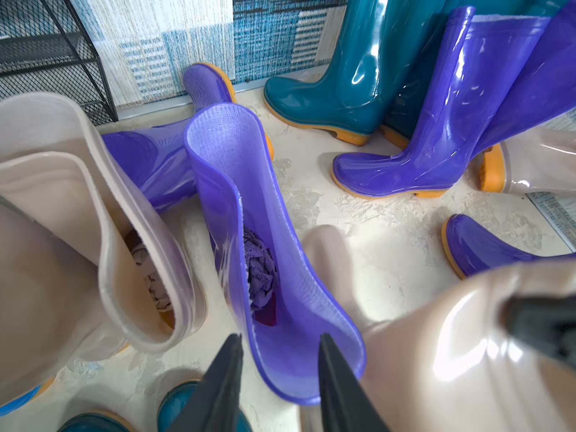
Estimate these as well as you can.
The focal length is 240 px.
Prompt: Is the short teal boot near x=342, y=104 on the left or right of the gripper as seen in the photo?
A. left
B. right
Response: B

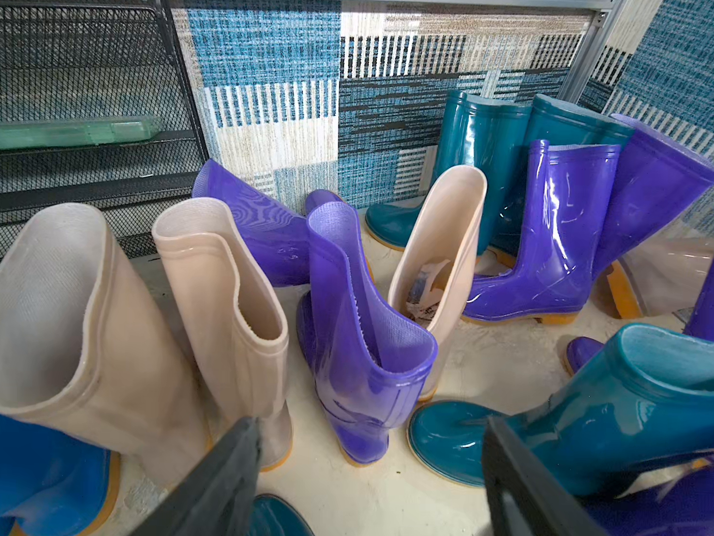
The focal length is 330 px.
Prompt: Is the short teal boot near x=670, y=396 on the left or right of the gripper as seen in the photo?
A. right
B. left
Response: A

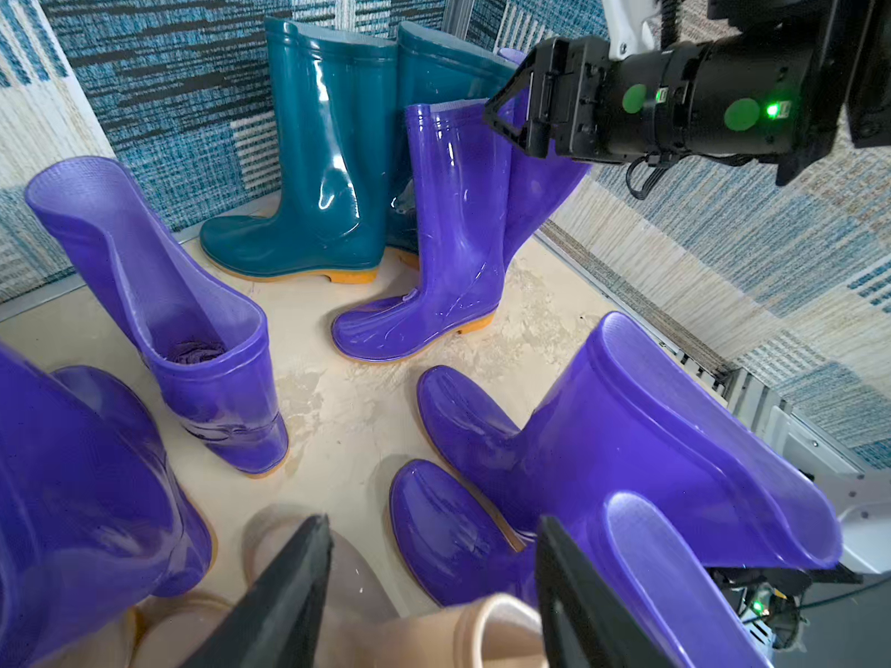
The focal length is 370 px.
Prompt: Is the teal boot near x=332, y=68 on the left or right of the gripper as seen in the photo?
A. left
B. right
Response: A

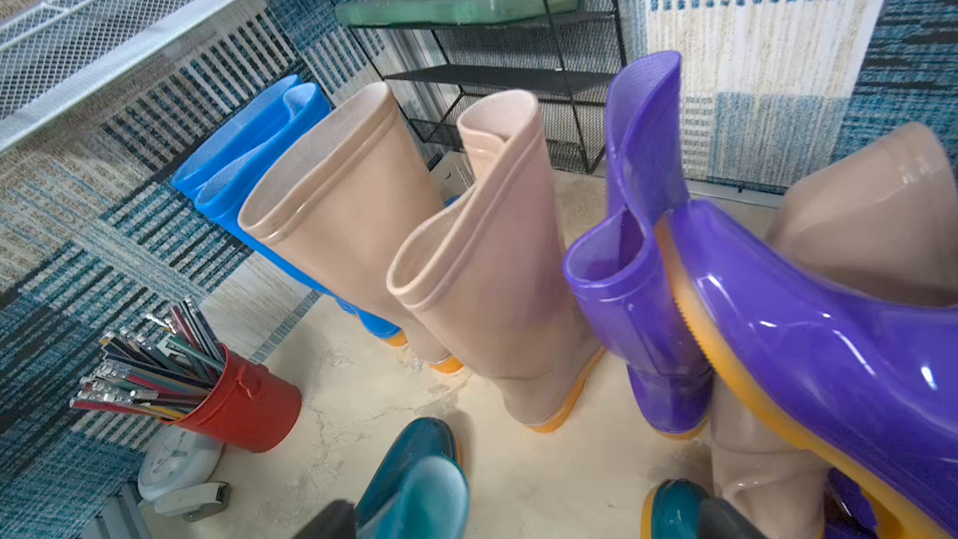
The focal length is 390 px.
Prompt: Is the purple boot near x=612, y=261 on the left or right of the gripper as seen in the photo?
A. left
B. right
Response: B

